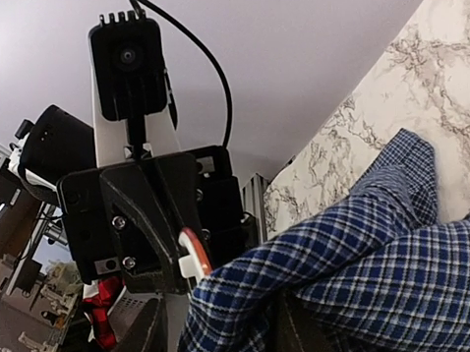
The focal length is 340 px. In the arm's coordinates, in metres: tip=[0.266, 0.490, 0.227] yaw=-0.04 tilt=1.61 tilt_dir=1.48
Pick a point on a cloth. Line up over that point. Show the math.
Cloth: at (416, 297)
Where the gripper would land: below the picture
Offset right in the picture ≈ 0.040 m
Offset up in the picture ≈ -0.008 m, ignoring height (the point only appears above the landing spot because of the viewpoint)
Picture right, in the arm's axes = (cos(yaw), sin(yaw)) = (cos(-0.04), sin(-0.04)) = (0.999, -0.040)
Picture up, in the arm's axes = (-sin(yaw), cos(yaw)) = (0.040, 0.999)
Move = offset right · picture right + offset up · picture up = 0.040 · (0.999, -0.040) + (-0.008) · (0.040, 0.999) = (0.040, -0.010) m
New position = tip + move = (0.266, 0.490) + (0.040, -0.010) = (0.306, 0.480) m
Length of the move = √(0.040² + (-0.010)²) = 0.041 m
Lined up already (within 0.02 m)? 0.041 ≥ 0.02, so no
